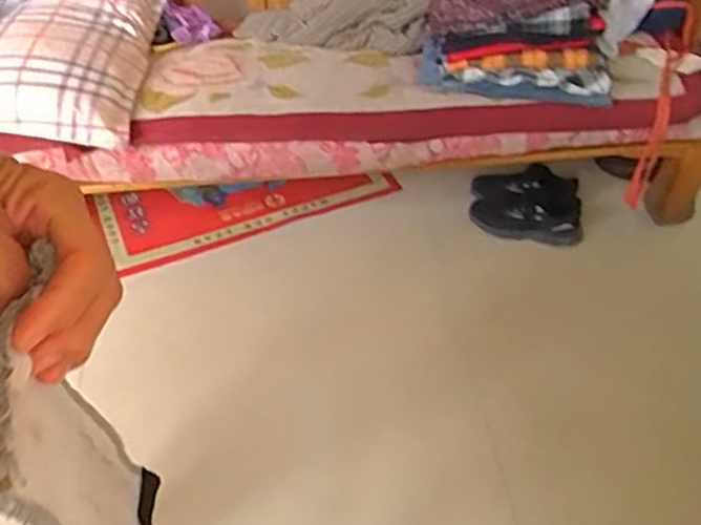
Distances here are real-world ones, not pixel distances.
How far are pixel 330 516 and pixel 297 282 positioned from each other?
62.5cm

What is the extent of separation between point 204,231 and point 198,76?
45.6 centimetres

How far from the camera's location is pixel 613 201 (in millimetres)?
1794

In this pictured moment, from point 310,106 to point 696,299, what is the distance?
107.9cm

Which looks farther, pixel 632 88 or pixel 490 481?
pixel 632 88

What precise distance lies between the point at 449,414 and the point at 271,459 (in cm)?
40.5

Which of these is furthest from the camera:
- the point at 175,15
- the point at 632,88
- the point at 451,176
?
the point at 451,176

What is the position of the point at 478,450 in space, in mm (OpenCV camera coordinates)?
(261, 386, 1376)

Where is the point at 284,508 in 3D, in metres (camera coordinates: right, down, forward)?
(-0.117, 0.439, 1.197)

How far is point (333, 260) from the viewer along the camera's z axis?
5.715 ft

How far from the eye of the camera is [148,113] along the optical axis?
1362 millimetres

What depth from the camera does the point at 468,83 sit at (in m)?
1.401

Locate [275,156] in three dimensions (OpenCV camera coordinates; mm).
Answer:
(-152, -214, 1362)

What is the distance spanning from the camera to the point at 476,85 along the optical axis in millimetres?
1396

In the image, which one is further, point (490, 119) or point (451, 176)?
point (451, 176)

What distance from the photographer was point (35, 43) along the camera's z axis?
1325 mm

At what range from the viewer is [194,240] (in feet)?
5.660

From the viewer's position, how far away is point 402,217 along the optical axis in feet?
6.015

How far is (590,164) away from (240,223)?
3.169 ft

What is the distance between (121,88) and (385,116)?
53.9cm

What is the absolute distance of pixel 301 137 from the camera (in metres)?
1.369

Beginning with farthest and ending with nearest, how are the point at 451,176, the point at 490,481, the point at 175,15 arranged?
the point at 451,176 → the point at 175,15 → the point at 490,481

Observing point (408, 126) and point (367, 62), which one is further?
point (367, 62)
